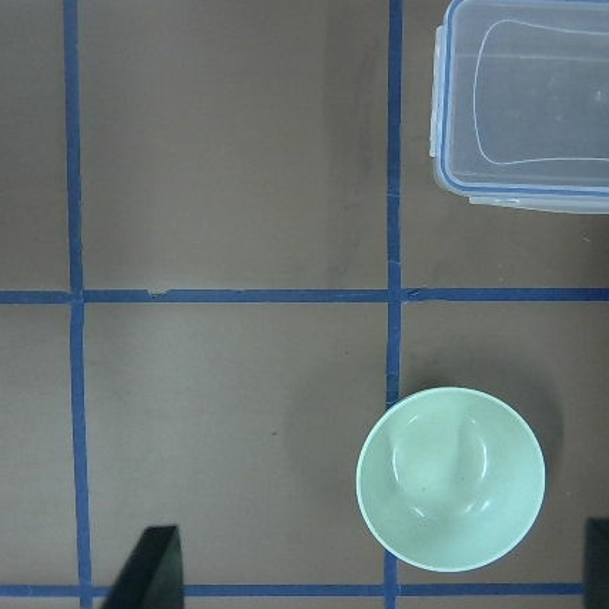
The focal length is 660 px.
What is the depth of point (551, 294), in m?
0.517
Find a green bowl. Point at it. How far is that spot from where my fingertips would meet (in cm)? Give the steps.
Where the fingertips would meet: pixel (378, 536), depth: about 16.0 cm
Green bowl: pixel (451, 468), depth: about 52.4 cm
Ahead = object depth - fingertip depth = 52.4 - 16.0 = 36.4 cm
Right of the fingertips: about 8.4 cm
Down from the fingertips: about 7.7 cm
Distance = sqrt(ahead^2 + right^2 + down^2) = sqrt(36.4^2 + 8.4^2 + 7.7^2) = 38.1 cm
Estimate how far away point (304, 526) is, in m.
0.534
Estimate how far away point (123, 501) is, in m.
0.531
